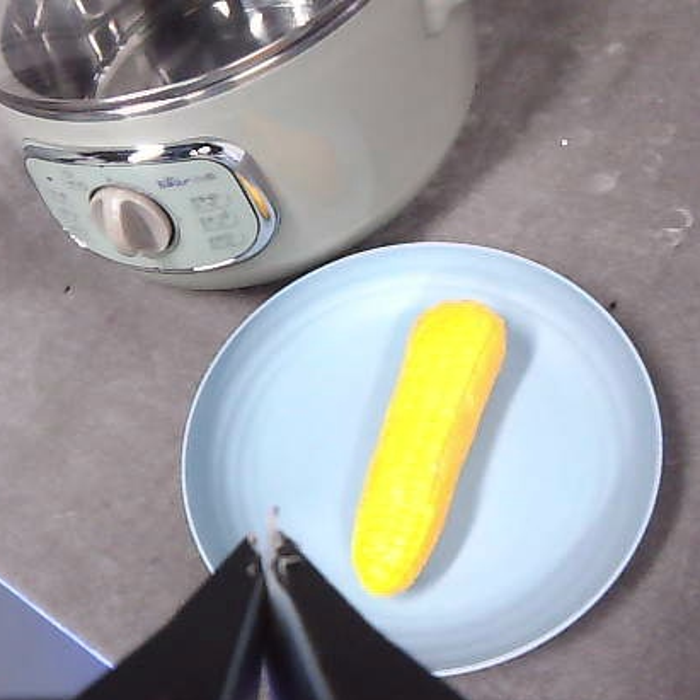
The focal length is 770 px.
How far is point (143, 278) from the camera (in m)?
0.45
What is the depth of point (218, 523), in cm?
34.3
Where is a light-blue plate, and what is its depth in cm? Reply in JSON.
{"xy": [554, 498], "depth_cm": 31.5}
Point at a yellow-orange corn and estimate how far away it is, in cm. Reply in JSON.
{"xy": [455, 348], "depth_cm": 32.0}
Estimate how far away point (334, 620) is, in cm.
9.8
